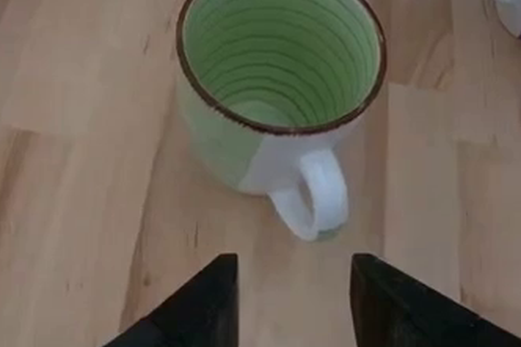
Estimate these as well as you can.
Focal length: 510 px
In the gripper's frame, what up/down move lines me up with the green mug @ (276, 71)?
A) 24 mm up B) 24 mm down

A)

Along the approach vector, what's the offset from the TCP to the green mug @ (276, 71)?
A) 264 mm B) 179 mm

B)

